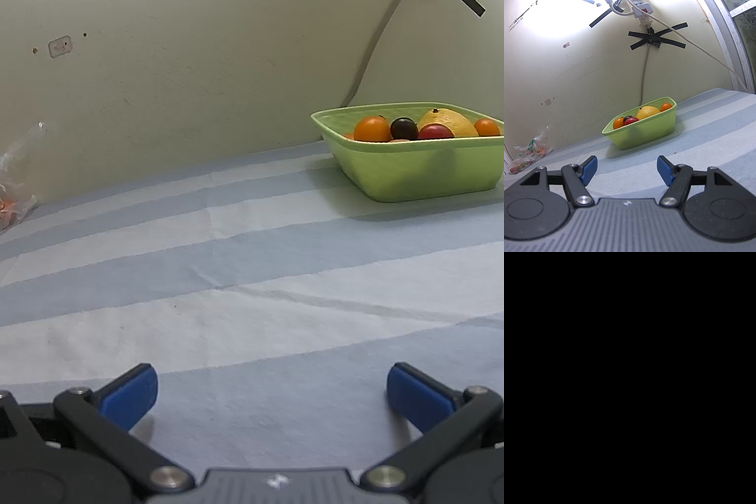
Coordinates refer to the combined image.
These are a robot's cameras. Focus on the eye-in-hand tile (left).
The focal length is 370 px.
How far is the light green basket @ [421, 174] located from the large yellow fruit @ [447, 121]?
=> About 0.062 m.
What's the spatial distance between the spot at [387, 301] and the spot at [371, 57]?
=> About 0.394 m.
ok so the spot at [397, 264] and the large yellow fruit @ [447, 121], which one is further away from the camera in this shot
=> The large yellow fruit @ [447, 121].
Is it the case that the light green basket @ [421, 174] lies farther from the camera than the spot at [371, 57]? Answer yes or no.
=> No.
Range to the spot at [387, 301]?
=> About 0.185 m.
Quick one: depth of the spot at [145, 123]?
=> About 0.460 m.
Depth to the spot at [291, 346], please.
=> About 0.173 m.
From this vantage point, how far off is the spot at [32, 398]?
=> About 0.170 m.
